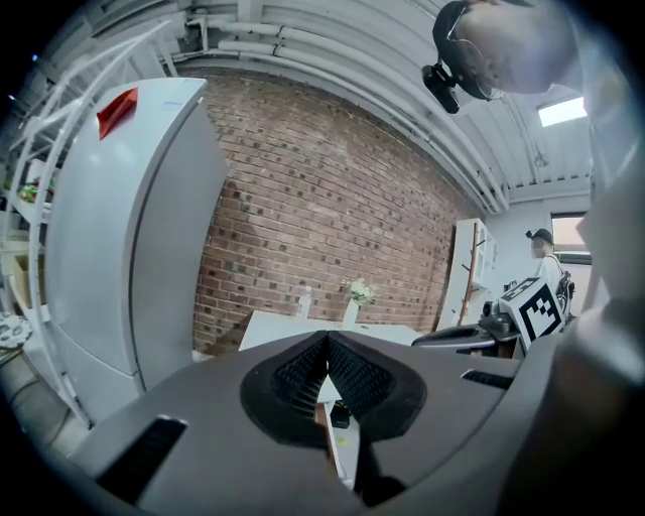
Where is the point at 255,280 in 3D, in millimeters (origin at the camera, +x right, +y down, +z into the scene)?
(-399, 138, 835)

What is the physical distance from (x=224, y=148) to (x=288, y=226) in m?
0.66

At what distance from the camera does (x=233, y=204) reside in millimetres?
775

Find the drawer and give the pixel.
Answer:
[326,428]

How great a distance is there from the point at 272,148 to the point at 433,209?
1553 mm

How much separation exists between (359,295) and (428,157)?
67.58 inches

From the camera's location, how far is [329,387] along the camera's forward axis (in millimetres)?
396

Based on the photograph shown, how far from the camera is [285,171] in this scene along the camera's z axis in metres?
0.86

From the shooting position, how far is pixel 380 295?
1128mm

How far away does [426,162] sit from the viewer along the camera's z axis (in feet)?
4.31

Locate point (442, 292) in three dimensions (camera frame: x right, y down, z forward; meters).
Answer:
(1.327, 0.404, 1.441)

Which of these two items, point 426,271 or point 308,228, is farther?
point 426,271

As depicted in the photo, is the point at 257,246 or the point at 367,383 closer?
the point at 367,383

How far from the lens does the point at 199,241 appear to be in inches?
24.10

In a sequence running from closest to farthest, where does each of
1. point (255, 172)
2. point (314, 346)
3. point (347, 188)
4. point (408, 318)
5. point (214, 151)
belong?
point (314, 346)
point (214, 151)
point (255, 172)
point (347, 188)
point (408, 318)

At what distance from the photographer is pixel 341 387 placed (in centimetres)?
8.5

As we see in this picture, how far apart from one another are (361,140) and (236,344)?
171.6cm

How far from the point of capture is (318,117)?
2.988 feet
